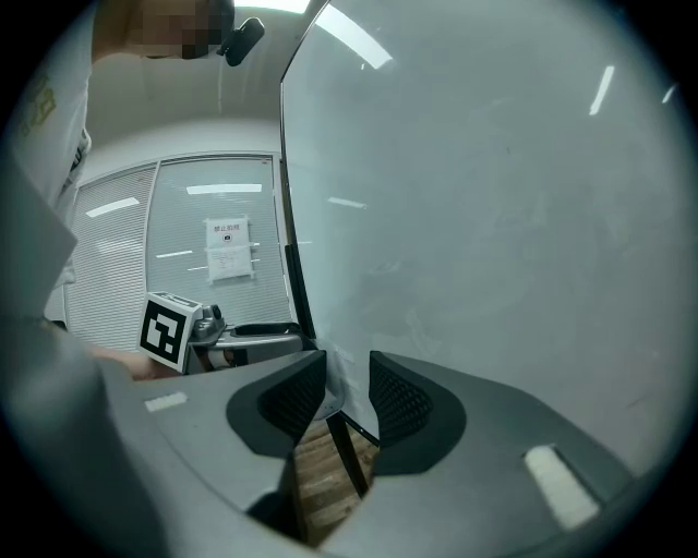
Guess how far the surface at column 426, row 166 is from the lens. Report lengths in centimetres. Approximately 8.5 centimetres.
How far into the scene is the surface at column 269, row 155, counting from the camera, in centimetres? Approximately 129.2 centimetres.
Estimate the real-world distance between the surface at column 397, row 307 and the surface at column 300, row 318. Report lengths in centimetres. Approximately 21.2 centimetres.
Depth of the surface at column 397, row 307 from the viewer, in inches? Approximately 4.8 inches.
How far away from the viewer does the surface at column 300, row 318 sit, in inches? Approximately 11.3 inches.
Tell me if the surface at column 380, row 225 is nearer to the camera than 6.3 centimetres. No.
